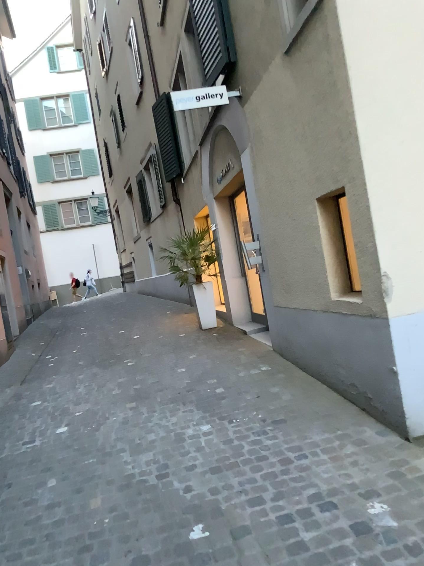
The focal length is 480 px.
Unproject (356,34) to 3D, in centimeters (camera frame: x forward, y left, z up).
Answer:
(275, -84, 144)

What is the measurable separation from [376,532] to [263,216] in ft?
10.4

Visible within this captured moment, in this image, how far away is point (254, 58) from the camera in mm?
4210

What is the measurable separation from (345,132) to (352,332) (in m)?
1.32

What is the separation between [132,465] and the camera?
2.95 metres

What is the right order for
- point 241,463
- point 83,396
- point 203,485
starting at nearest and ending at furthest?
1. point 203,485
2. point 241,463
3. point 83,396

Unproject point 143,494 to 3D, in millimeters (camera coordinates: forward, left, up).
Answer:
(2592, 371, -1147)

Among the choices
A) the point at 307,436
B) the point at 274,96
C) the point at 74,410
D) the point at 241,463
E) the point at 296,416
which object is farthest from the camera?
the point at 74,410

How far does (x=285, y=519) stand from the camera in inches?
86.1

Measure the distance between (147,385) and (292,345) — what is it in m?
1.43

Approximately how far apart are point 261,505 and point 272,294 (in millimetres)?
2788

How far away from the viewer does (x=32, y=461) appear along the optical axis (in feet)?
10.8

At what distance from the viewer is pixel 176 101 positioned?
4848mm

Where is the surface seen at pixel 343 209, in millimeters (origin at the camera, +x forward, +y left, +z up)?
(3227, -894, 495)

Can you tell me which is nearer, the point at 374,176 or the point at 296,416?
the point at 374,176

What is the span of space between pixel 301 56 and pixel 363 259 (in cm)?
152

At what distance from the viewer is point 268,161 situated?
4273mm

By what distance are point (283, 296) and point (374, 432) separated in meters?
1.89

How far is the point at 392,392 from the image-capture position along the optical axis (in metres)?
2.80

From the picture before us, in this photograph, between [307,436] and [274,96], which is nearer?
[307,436]

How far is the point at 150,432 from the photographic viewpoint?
134 inches

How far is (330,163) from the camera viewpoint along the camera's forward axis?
316 cm
